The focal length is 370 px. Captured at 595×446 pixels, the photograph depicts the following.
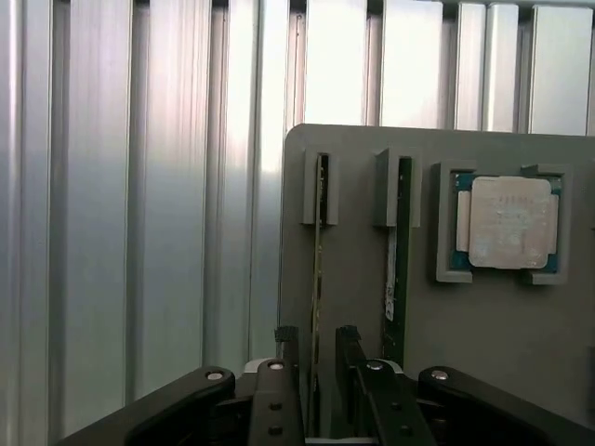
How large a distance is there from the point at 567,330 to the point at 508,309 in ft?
0.11

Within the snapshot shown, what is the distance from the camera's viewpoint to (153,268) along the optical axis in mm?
188

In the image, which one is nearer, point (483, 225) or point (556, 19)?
point (483, 225)

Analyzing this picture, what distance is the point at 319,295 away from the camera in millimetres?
178

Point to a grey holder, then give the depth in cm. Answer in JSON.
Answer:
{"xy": [353, 278], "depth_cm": 18.2}

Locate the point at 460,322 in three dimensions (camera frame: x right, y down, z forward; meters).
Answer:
(0.083, 0.048, 0.184)

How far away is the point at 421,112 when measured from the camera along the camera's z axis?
0.624ft

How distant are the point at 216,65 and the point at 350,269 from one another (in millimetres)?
126

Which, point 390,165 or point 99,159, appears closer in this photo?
point 390,165

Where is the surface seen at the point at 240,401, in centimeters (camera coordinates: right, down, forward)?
(-1.5, 4.6, 9.6)

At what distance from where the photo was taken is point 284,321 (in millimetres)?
184

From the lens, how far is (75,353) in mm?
188

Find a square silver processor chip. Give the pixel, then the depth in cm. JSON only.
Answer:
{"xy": [510, 224], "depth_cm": 17.1}

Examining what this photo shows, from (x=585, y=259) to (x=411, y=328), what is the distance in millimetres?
96

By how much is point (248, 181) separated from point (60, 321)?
0.12 metres

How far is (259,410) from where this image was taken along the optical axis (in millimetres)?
83

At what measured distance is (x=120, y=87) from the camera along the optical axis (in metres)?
0.19

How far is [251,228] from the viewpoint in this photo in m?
0.19
